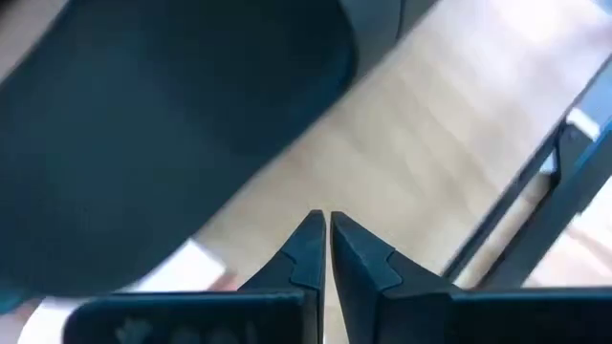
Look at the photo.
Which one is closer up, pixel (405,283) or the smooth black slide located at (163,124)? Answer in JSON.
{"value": "pixel (405,283)"}
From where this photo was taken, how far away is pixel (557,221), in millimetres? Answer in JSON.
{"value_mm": 285}
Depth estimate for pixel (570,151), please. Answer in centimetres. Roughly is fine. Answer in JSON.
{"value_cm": 28}
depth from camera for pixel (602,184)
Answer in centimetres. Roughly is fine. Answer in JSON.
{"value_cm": 28}
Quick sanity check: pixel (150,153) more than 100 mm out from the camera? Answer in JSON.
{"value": true}
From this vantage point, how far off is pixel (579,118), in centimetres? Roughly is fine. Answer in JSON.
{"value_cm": 28}
